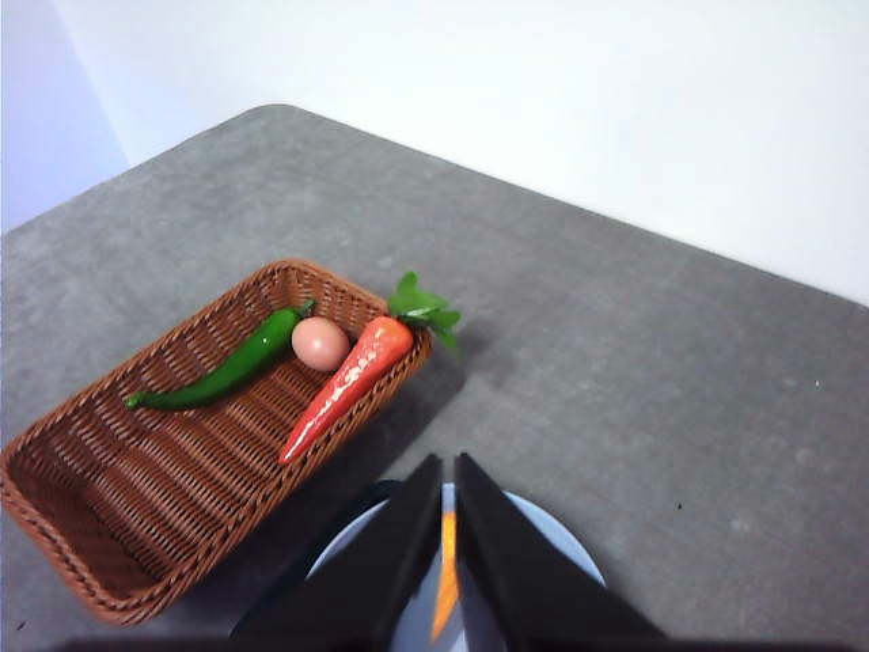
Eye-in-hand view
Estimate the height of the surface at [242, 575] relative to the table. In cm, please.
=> 0.0
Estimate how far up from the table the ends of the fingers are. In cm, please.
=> 30.5
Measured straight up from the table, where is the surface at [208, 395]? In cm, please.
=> 2.9
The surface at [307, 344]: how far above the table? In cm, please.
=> 4.6
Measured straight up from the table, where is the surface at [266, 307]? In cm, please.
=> 3.6
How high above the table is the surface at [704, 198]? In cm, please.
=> 5.5
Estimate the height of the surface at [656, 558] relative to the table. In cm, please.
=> 0.0
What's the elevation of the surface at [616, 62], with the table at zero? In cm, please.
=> 16.9
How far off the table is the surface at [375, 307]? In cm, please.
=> 6.7
